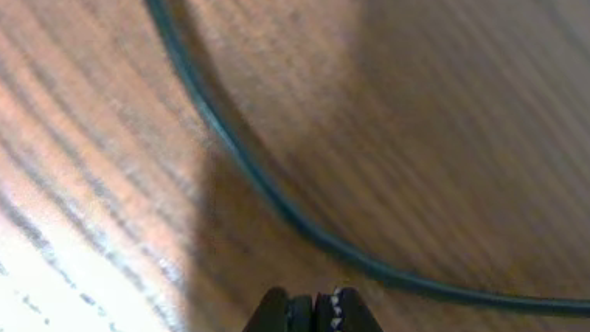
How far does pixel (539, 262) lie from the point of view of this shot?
5.5 inches.
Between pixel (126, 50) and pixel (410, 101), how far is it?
2.9 inches.
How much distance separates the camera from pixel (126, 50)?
4.8 inches.
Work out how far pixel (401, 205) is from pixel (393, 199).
0.1 inches.
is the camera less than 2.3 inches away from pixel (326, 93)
No.
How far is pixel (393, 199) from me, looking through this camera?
5.2 inches.
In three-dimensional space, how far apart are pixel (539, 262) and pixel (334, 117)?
2.8 inches.
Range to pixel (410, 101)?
5.3 inches.
